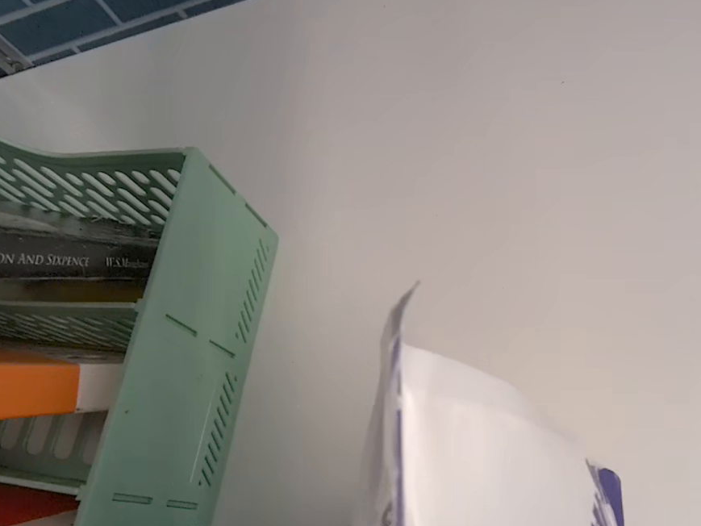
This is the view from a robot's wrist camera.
Which is the closer of the two, the spot at [251, 496] or the spot at [353, 86]?
=> The spot at [251, 496]
What's the distance to the spot at [172, 1] from the camera position? (in mm) Roughly is fine.
=> 549 mm
From the camera, how far is the spot at [399, 52]? (in mm) Roughly is fine.
=> 399 mm
